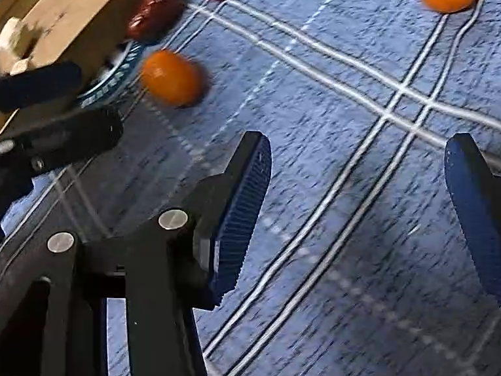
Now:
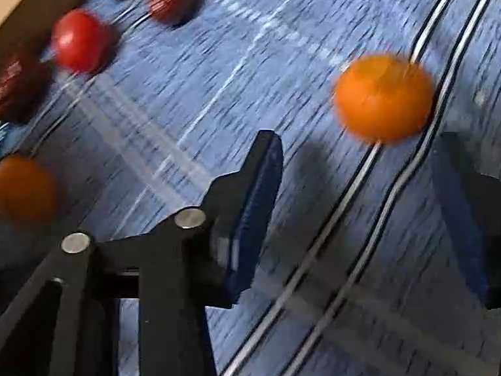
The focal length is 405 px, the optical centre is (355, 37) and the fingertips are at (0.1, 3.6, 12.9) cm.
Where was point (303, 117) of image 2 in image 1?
[393, 3]
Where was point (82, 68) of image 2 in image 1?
out of view
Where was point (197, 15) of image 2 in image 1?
out of view
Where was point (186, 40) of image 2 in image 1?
out of view
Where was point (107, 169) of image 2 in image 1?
[241, 58]
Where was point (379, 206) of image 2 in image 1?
[448, 48]
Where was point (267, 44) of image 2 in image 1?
out of view
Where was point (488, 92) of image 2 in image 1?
out of view
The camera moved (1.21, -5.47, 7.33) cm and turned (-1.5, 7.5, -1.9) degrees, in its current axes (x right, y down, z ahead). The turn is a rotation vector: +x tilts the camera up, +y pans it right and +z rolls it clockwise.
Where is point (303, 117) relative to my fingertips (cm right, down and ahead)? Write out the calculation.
In image 1: (393, 3)
Lens distortion: small
Without the rotation = (393, 3) rotated by (1.5, -7.5, 1.9) degrees = (341, -7)
Disparity in y = -7 - 117 = -124 px
Pixels from centre = -7 - 37 = -44 px
Depth = (focal length × move down - pixels from centre × move ahead) / disparity = (405 × (-5.47) - (-44) × 7.33) / (-124) = (-2215.35 - (-322.52)) / (-124) = -1892.83 / (-124) = 15.3 cm
Right of the camera = (x - centre x) × depth / focal length = (303 - 355) × 15.3 / 405 = -2.0 cm
Down from the camera = (y - centre y) × depth / focal length = (117 - 37) × 15.3 / 405 = 3.0 cm
From the fingertips = (right, down, depth) - fingertips = (-2.0, 3.0, 15.3) - (0.1, 3.6, 12.9) = (-2.1, -0.6, 2.4) cm
Between the fingers? no
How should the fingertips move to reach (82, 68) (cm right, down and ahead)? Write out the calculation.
In image 1: out of view, so can't triangulate
Depth ≈ 16.4 cm
Right of the camera ≈ -13.2 cm
Down from the camera ≈ 1.5 cm
From the fingertips = (right, down, depth) - fingertips = (-13.2, 1.5, 16.4) - (0.1, 3.6, 12.9) = (-13.3, -2.1, 3.5) cm
Between the fingers? no
